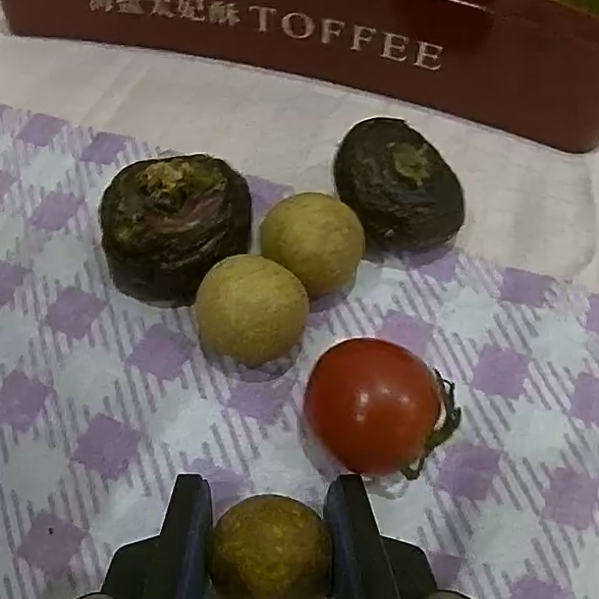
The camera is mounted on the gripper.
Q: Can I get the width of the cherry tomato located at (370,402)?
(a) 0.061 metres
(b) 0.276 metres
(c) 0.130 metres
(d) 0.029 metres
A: (d) 0.029 metres
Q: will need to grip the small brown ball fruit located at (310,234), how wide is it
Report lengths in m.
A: 0.024 metres.
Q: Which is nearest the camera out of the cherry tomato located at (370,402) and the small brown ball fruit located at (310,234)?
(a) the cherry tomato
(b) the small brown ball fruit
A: (a) the cherry tomato
